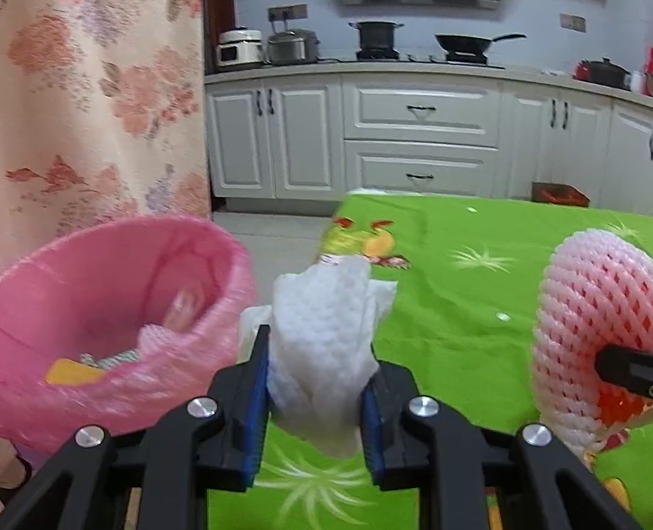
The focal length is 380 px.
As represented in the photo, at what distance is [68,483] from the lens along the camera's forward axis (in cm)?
5.4

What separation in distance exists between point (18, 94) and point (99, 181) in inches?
6.01

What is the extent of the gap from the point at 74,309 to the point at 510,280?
43.6 centimetres

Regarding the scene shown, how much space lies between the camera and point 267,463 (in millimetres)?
198

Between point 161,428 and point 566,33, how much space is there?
8.208ft

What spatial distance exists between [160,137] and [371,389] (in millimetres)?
574

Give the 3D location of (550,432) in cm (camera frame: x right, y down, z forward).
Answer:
(5.1, 3.8, 6.8)

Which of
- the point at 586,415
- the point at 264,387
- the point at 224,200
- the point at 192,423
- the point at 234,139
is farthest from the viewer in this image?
the point at 224,200

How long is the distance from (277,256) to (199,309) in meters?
1.34

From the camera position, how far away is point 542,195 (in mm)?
1443

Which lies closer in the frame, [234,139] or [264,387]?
[264,387]

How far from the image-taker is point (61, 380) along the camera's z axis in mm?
246

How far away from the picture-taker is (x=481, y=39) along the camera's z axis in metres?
1.49

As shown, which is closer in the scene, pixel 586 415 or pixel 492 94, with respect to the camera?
pixel 586 415

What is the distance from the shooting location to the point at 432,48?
1.84m

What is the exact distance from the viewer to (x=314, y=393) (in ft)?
0.31

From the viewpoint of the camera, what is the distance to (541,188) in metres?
1.51

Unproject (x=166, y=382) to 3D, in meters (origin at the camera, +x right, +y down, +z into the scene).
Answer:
(-0.074, 0.056, 0.158)

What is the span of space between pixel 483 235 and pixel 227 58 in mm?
1874

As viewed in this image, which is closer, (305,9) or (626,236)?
(626,236)

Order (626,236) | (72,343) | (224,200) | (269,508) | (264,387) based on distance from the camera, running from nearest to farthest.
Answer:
(264,387)
(269,508)
(72,343)
(626,236)
(224,200)

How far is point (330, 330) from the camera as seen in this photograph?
0.10m

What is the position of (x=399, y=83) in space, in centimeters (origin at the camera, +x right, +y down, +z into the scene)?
(33.7, -81.2, 153.6)
